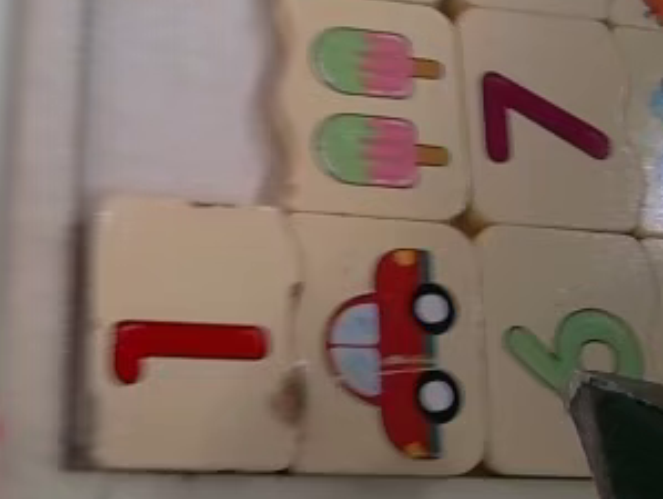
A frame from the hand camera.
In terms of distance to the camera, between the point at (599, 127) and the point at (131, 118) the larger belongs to the point at (599, 127).
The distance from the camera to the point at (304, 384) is 11.7 cm.
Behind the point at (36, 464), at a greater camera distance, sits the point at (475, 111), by 3.4 cm.
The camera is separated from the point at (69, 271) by 11.2 cm.
